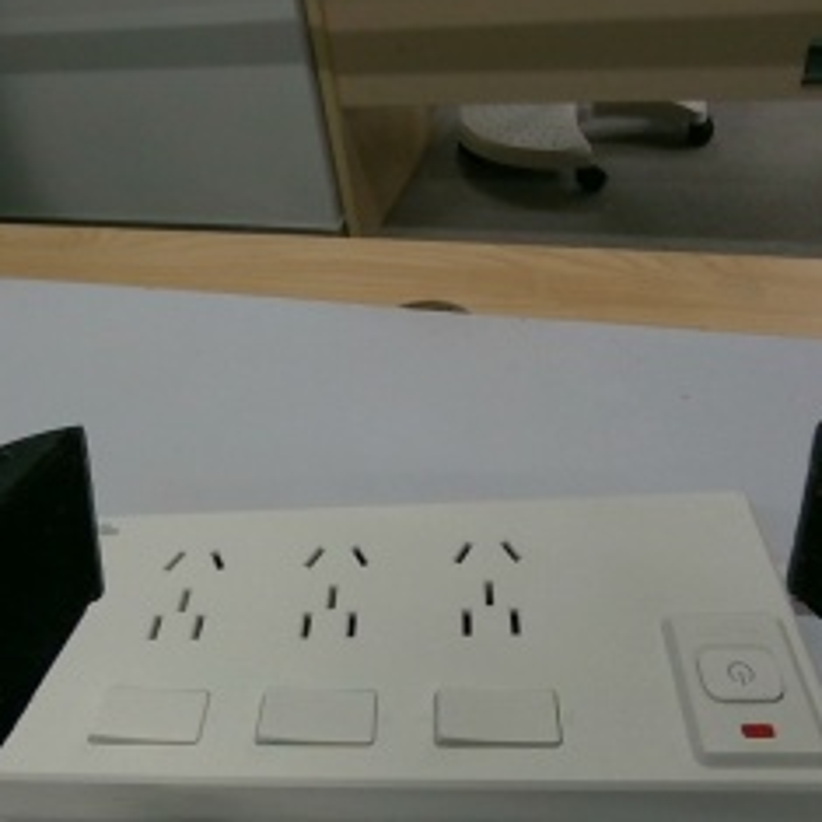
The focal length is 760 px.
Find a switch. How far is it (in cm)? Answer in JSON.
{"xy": [484, 718], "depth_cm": 18.1}
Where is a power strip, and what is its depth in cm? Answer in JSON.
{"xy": [508, 659], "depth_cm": 19.3}
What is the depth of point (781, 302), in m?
0.362
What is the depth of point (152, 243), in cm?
49.6
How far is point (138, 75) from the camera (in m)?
1.414
